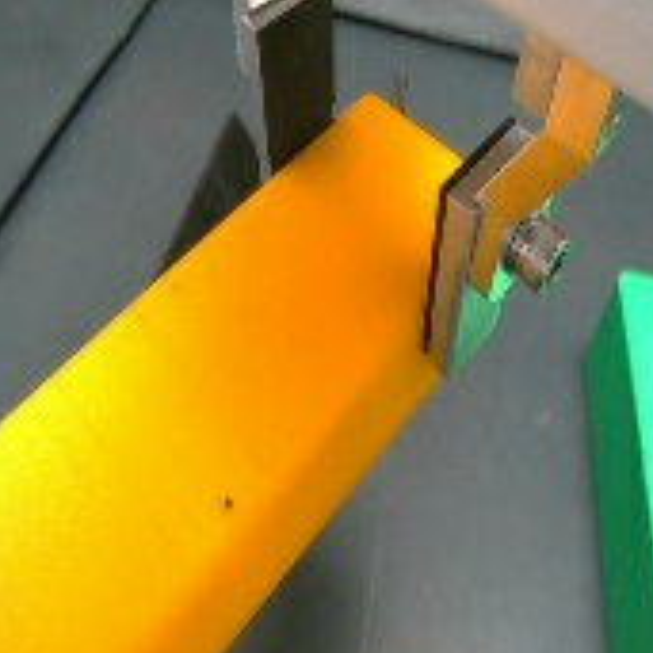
Looking from the camera, how much further away is point column 208, row 139 than point column 616, row 597 (cm)? Answer in JSON. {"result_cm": 17.1}
Could you work out the distance between point column 631, row 265 and point column 139, row 234 (cm)? Answer in JSON. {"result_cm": 30.8}
Estimate the real-world distance between point column 379, row 21 and point column 616, row 597. [cm] Answer in JSON. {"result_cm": 38.1}
Compare the depth of point column 139, row 234 and point column 379, row 21. Which is farther? Answer in JSON. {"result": "point column 379, row 21"}
What's the distance to point column 631, row 265 from the camera position (cm)? Answer in JSON. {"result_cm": 37.2}
When you look at this picture and think about how far things are from the camera, which would you say is nearer, point column 223, row 208 or point column 376, row 563? Answer in JSON. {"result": "point column 376, row 563"}
